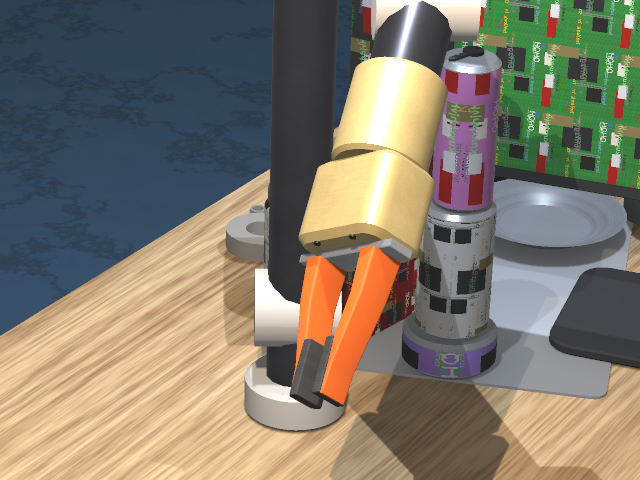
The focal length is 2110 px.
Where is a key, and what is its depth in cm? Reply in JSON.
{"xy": [468, 52], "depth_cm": 177.0}
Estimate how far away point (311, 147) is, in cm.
167.0
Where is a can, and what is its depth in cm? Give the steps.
Location: (455, 273)
Endpoints: (417, 266), (491, 271)
Apparent span = √((491 − 417)² + (271 − 266)²) = 74 px
Actual span ≈ 6.4 cm
Distance = focal length × actual span ÷ apparent span = 2110 × 6.4 ÷ 74 = 182.5 cm
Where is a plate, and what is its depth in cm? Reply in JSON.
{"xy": [554, 215], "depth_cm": 216.4}
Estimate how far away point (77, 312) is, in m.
1.96
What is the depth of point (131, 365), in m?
1.88
